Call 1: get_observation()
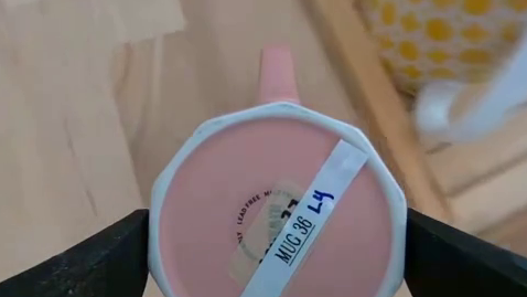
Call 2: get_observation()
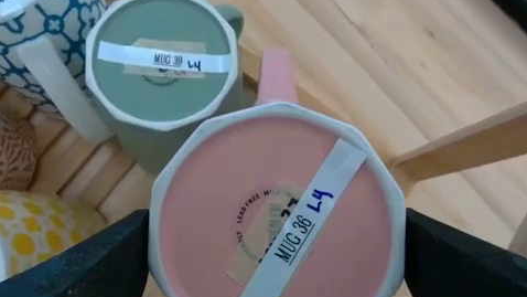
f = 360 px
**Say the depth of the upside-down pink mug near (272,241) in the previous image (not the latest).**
95 millimeters

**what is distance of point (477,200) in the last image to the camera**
272 millimeters

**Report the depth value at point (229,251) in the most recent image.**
96 millimeters

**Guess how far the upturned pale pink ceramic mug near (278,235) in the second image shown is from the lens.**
97 millimeters

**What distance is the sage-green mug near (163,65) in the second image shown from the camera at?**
157 millimeters

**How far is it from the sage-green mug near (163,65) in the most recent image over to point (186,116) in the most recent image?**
26 millimeters

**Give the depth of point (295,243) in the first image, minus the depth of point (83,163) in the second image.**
-150 millimeters

